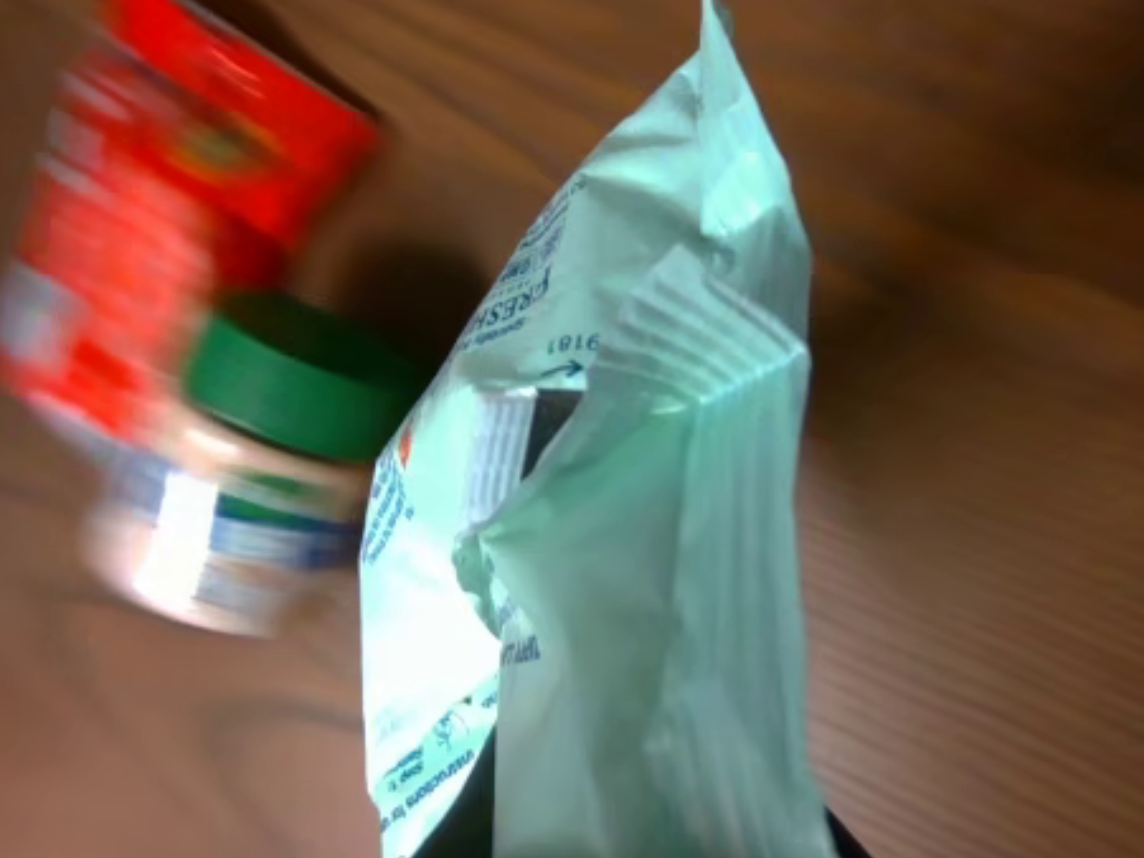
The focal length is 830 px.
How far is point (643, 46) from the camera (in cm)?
23.6
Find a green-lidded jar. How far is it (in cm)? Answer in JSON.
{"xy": [232, 511], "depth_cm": 21.2}
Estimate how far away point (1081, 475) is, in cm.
19.9
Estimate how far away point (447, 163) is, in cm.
25.9
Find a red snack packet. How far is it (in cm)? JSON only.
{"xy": [204, 151], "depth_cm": 25.8}
